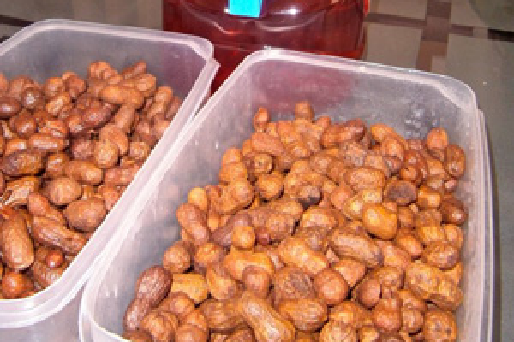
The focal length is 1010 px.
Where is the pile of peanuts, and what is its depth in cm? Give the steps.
Pixel: (316, 265)
Edges: (124, 330), (466, 218)
Apparent span = √((466 - 124)² + (330 - 218)²) = 360 px
Actual span ≈ 16.2 cm
Distance = focal length × actual span / apparent span = 1010 × 16.2 / 360 = 45.5 cm
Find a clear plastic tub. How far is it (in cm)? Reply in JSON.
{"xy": [203, 166], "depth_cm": 50.3}
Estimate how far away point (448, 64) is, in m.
0.608
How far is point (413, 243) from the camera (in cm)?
46.5
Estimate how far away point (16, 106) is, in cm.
53.8
